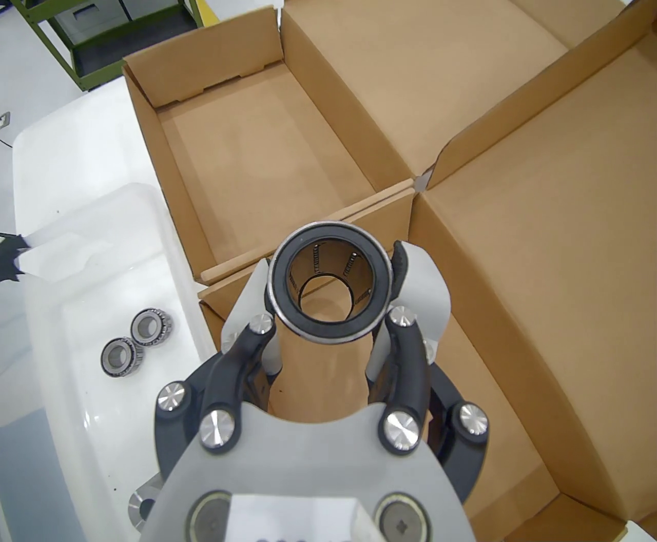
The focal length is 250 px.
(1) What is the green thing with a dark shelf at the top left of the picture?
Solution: It looks like part of a green-framed cart or shelving unit.
(2) Is the spot at pixel (238, 327) farther from the camera than the spot at pixel (384, 155), or is it the other way around? Answer in JSON.
Solution: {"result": "spot at pixel (384, 155)"}
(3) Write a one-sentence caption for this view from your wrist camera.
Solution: A robot gripper holds a ring-shaped part above open cardboard boxes, beside a pale plastic tray.
(4) Which is at less depth: the point at (307, 328) or the spot at pixel (203, 202)? Answer in JSON.
Solution: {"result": "point at (307, 328)"}
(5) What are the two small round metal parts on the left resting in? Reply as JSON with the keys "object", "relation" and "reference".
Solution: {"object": "two small round metal parts", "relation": "in", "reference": "translucent white plastic tray"}
(6) whats closer to the camera the spot at pixel (250, 407) or the spot at pixel (484, 220)
Answer in JSON.
Solution: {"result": "spot at pixel (250, 407)"}
(7) Quick sanity check: the spot at pixel (295, 247) more than 20 centimetres out from the camera? Answer in JSON.
Solution: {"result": false}
